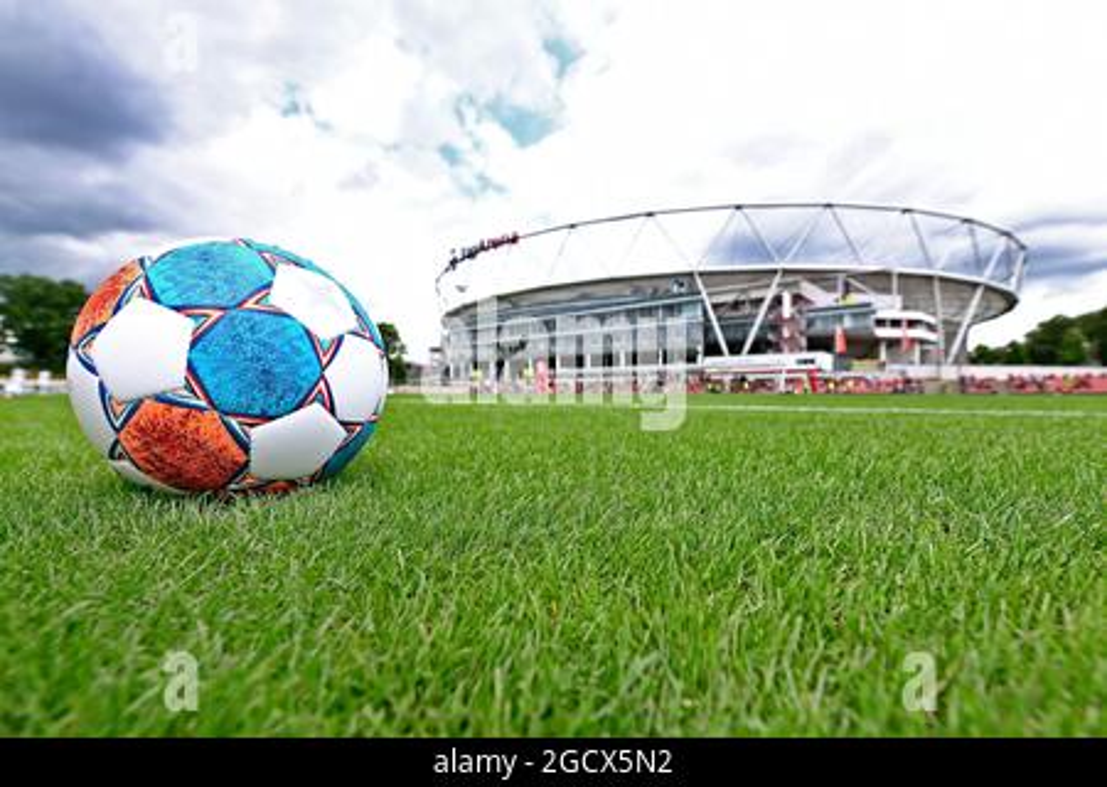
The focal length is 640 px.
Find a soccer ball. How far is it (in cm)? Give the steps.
Location: (227, 370)
Opposite edges: (70, 362), (387, 379)
Size in pixels = sqrt((387 - 70)**2 + (379 - 362)**2) = 317 px
Actual size ~ 22.0 cm
Depth = focal length * actual size / size in pixels = 640 * 22.0 / 317 = 44.4 cm
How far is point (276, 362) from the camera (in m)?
0.443
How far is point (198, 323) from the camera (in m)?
0.430
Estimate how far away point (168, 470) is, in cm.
44.3
